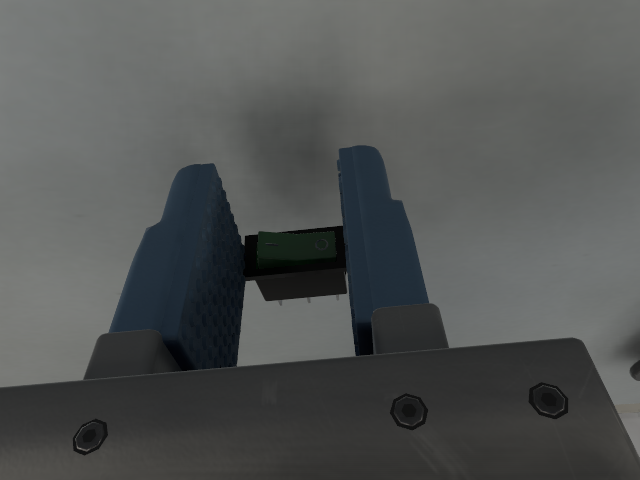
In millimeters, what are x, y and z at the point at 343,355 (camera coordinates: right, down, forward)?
(14, 70, 281)

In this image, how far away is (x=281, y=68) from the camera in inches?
5.14

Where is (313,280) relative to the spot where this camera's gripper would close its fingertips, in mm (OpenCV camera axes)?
(7, 21, 13)

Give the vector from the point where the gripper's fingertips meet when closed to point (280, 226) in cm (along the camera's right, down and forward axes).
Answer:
(-0.7, 0.3, 5.3)

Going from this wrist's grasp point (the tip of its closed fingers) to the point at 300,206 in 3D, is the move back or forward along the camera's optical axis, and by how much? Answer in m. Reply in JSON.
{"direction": "forward", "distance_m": 0.045}

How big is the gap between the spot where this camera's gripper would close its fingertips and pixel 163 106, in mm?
49

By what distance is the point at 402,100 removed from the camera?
142 millimetres

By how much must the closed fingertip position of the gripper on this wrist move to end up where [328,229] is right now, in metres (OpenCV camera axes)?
(0.012, 0.005, 0.011)

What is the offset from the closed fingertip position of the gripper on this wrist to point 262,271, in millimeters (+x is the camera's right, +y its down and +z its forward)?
(-8, 18, 5)

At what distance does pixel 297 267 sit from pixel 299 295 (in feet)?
0.062

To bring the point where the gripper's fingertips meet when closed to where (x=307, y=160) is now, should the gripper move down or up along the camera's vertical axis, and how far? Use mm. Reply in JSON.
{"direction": "up", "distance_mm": 18}

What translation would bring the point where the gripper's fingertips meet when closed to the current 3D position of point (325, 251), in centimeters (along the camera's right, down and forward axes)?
(1.1, 1.2, 0.4)

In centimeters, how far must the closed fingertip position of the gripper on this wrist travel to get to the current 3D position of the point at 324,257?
1.7

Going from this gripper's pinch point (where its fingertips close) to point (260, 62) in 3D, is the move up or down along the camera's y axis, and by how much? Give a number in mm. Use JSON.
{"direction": "up", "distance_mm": 40}

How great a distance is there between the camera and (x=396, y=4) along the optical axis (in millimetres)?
119

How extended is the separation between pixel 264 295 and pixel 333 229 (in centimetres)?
3.2

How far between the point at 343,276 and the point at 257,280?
26mm

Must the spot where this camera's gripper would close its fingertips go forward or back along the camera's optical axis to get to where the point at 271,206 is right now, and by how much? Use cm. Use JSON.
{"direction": "forward", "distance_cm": 4.4}

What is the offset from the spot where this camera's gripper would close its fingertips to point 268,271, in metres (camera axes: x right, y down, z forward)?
(-0.006, 0.018, 0.005)

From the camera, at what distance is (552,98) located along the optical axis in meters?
0.145
